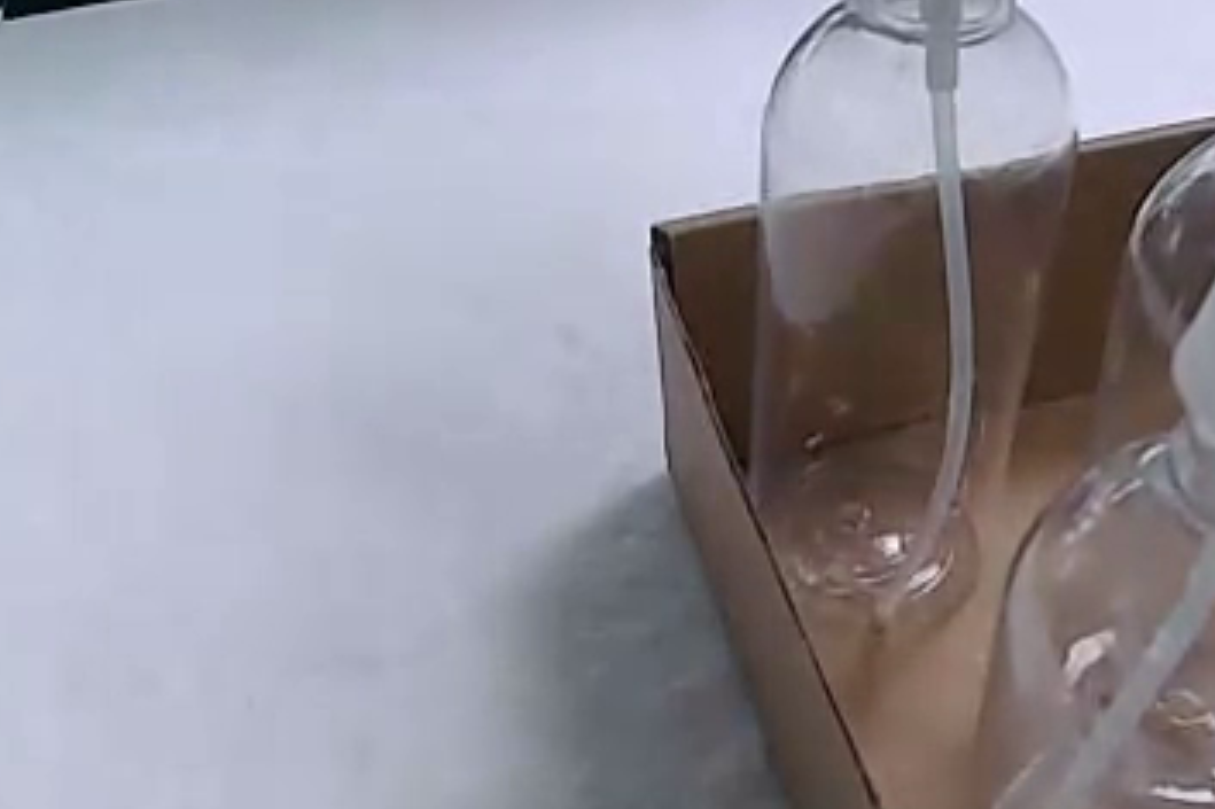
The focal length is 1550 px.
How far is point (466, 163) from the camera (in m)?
0.38
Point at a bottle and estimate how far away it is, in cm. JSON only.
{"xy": [917, 132], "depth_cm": 20.7}
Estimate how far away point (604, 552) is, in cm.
29.3
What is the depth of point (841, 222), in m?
0.22
